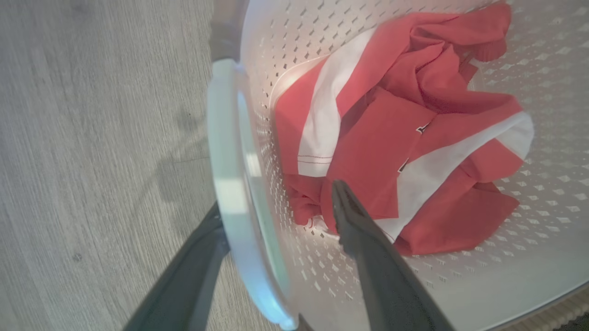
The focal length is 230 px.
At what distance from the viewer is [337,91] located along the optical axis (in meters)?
0.184

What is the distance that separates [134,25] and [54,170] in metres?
0.165

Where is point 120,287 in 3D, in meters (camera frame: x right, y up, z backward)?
(-0.189, -0.141, -0.238)

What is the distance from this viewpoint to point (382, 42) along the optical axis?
0.592 feet

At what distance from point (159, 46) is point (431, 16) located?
9.70 inches

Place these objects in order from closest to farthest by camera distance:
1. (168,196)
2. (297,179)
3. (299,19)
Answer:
(299,19)
(297,179)
(168,196)

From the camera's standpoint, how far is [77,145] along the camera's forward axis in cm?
21.6

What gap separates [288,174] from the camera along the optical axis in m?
0.206

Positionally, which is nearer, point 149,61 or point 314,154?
point 314,154

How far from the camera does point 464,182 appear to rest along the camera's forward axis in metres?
0.192

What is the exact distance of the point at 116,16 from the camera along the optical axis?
204 mm

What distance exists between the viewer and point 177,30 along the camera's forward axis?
0.699 ft

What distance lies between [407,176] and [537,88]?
149 mm

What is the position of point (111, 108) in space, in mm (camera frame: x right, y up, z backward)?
(-177, 49, -215)

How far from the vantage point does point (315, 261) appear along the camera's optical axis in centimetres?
18.1

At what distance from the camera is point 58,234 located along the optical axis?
0.224 metres

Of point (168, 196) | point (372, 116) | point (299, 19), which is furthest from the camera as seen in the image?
point (168, 196)

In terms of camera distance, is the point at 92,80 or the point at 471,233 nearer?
the point at 471,233

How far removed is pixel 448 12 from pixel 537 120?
0.131 m

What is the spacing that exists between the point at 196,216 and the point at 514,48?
35.5 cm

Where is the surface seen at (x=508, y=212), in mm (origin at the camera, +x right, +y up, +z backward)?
(193, -49, -196)

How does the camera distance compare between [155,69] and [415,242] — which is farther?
[155,69]

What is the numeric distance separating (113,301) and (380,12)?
38.9cm
